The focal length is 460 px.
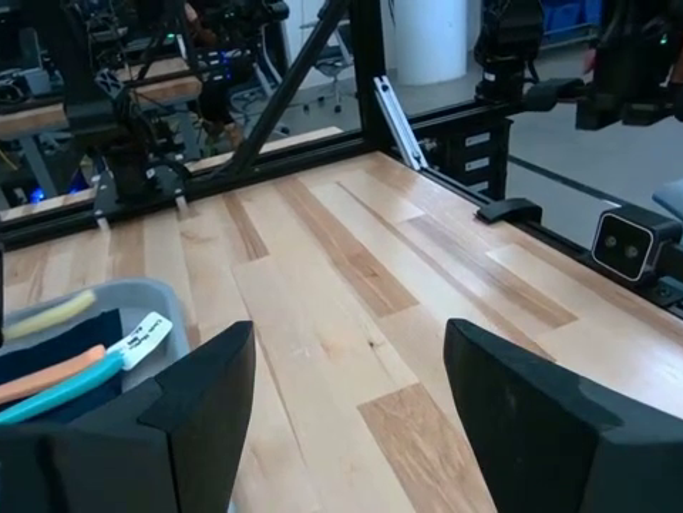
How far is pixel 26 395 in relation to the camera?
0.324 m

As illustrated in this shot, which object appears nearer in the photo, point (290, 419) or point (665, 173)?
point (290, 419)

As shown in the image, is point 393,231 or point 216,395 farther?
point 393,231

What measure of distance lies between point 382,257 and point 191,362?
38.5 centimetres

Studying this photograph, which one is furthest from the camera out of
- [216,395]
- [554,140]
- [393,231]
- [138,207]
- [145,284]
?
[554,140]

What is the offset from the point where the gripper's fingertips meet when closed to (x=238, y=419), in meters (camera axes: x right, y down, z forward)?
(-0.023, 0.012, -0.021)

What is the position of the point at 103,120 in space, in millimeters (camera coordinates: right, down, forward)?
(-281, -160, 524)

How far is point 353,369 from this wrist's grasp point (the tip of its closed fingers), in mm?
229

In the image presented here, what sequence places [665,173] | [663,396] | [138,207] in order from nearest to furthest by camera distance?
1. [663,396]
2. [138,207]
3. [665,173]

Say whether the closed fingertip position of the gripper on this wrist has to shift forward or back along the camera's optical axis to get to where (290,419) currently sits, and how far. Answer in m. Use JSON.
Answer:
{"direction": "forward", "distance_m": 0.188}

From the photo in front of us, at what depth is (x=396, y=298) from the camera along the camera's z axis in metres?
0.398

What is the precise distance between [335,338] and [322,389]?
0.054m

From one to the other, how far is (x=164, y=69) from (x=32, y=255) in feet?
5.587

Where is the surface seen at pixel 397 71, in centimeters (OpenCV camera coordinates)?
(55.0, -183.4, 464.4)

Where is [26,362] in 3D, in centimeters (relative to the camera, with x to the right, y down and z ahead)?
(-26.1, 8.8, 36.1)

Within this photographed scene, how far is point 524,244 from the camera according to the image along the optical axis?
1.465 feet

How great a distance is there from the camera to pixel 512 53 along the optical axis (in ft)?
2.416

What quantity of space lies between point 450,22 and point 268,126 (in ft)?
14.039

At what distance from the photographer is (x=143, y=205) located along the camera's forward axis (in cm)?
61.9

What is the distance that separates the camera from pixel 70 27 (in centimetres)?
47.8

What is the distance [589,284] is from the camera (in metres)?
0.383

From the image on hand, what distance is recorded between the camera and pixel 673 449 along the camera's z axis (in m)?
0.051

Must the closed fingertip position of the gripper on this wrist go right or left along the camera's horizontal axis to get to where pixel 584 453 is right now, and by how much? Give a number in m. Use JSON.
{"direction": "right", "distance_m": 0.030}

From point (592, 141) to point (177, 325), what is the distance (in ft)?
10.652

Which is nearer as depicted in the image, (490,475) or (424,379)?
(490,475)

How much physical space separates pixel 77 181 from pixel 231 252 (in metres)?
1.918

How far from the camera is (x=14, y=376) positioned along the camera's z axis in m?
0.347
